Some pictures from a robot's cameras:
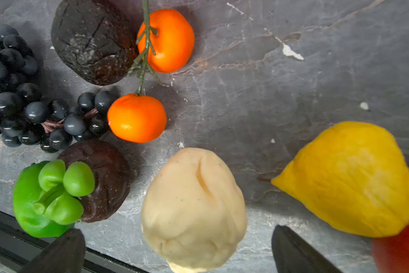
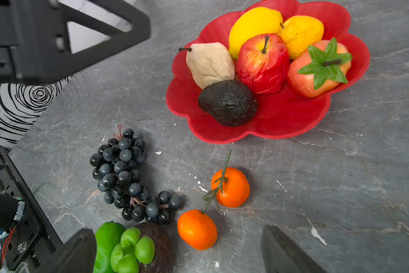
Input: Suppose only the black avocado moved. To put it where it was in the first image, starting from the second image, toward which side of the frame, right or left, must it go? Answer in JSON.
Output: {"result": "left"}
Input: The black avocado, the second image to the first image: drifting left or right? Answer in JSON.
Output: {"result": "left"}
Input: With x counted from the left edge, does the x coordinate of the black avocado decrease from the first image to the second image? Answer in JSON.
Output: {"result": "no"}
